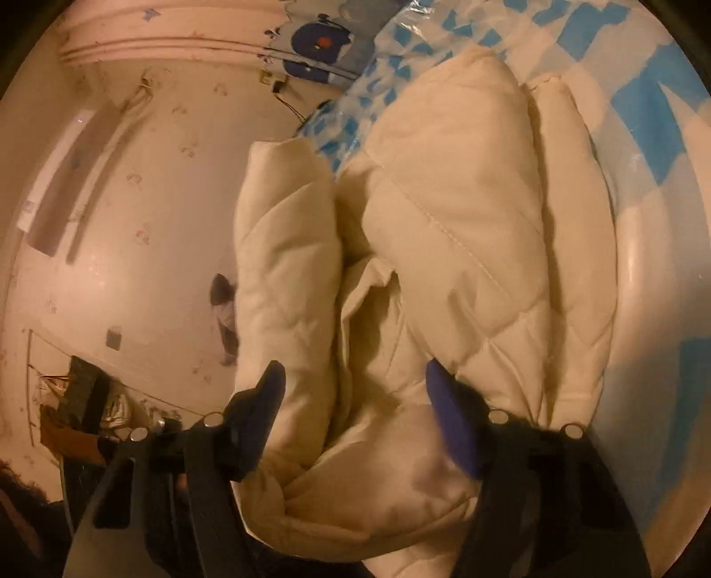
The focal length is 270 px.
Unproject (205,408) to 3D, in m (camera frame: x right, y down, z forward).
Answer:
(-0.703, 0.518, 1.065)

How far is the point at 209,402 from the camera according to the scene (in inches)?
42.37

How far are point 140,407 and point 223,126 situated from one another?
1.533 meters

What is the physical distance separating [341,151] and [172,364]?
1.143 metres

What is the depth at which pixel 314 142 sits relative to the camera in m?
0.858

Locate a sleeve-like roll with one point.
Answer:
[285,248]

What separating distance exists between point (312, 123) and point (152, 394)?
53.42 inches

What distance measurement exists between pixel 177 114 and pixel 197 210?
2.359 ft

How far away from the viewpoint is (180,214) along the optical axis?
1110 millimetres

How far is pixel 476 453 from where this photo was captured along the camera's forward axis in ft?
0.212

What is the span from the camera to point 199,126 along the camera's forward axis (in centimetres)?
114.8

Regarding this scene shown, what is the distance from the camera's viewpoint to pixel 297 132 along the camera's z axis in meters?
0.979

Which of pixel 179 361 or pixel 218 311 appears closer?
pixel 218 311

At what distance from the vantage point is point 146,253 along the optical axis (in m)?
1.035

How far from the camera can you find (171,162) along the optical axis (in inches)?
43.18

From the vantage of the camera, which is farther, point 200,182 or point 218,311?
point 200,182

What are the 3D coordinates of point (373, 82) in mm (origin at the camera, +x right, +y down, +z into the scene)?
(48, -626, 618)

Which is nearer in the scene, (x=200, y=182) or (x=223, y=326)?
(x=223, y=326)
